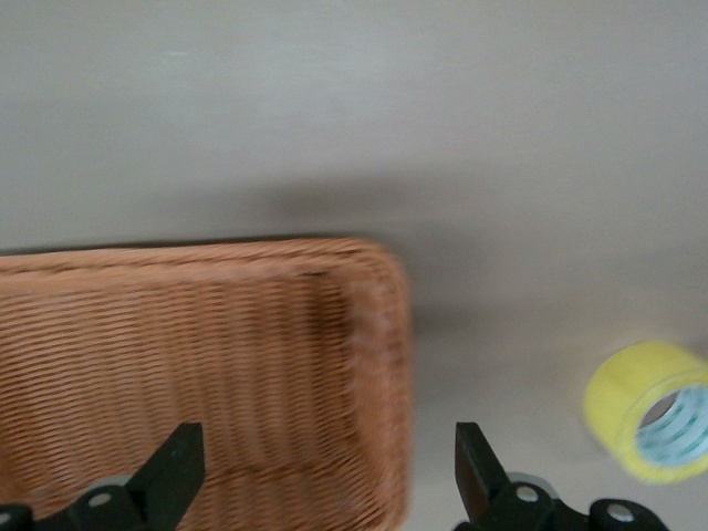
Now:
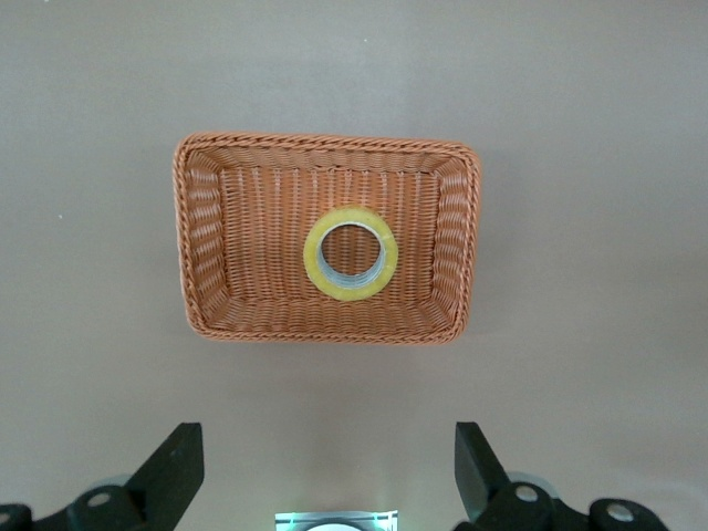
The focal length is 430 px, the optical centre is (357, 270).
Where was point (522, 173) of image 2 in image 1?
[477, 253]
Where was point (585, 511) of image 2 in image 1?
on the gripper
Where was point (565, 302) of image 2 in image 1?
[558, 425]
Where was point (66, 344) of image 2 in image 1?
out of view
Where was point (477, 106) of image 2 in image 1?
[390, 157]
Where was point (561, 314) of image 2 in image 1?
[552, 441]
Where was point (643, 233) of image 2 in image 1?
[667, 319]
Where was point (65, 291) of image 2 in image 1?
out of view
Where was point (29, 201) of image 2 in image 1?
out of view
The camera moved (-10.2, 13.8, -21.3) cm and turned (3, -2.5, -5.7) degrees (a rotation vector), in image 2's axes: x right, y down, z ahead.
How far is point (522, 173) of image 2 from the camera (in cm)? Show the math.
Same point in image 1: (477, 253)
Lens distortion: small
Corrected for the turn = (477, 253) rotated by (-3, 2.5, 5.7) degrees = (497, 289)
Disparity in y = 289 − 173 = 116 px
Pixels from centre = 289 − 270 = 19 px
Depth = (focal length × move down − pixels from centre × move ahead) / disparity = (430 × 13.8 − 19 × (-21.3)) / 116 = (5934 − (-404.7)) / 116 = 6338.7 / 116 = 54.6 cm
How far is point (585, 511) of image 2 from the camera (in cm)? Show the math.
Same point in image 1: it moves with the camera, so can't triangulate
Estimated depth ≈ 65.7 cm
